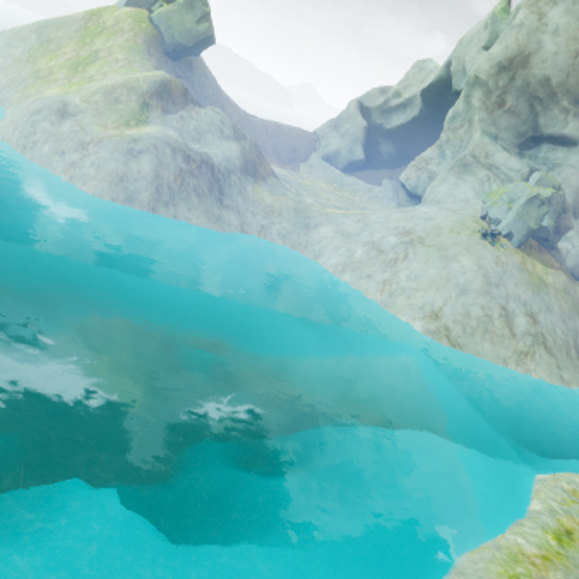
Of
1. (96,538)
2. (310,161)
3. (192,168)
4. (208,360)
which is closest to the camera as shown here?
(96,538)

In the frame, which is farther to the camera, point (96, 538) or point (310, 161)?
point (310, 161)

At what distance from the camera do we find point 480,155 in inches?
2040

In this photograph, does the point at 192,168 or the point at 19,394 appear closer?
the point at 19,394

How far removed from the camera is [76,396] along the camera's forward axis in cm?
2854

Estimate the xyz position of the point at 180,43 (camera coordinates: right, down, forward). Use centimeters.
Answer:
(-1202, -2610, 6049)

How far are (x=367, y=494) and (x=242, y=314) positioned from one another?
681 inches

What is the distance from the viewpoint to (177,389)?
2923cm

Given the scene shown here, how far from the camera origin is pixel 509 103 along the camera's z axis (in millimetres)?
53782

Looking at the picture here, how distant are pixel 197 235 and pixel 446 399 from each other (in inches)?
796

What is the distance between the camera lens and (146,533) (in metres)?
13.9

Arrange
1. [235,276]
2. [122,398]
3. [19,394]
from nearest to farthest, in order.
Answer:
1. [19,394]
2. [122,398]
3. [235,276]

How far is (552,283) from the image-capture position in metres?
45.7

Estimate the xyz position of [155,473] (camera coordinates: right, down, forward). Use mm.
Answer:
(-5780, 7890, 22258)

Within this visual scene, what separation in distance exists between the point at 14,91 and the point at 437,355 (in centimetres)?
4665

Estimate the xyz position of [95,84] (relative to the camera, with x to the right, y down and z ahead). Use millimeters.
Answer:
(-17732, -18297, 49491)

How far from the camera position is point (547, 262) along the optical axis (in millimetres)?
47093

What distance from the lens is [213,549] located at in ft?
47.3

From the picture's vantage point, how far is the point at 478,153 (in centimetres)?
5192

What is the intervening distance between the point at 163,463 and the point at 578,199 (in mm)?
44223

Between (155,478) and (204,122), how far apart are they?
3503cm

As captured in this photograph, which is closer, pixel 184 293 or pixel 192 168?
pixel 184 293

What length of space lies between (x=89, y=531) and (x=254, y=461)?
40.7 feet
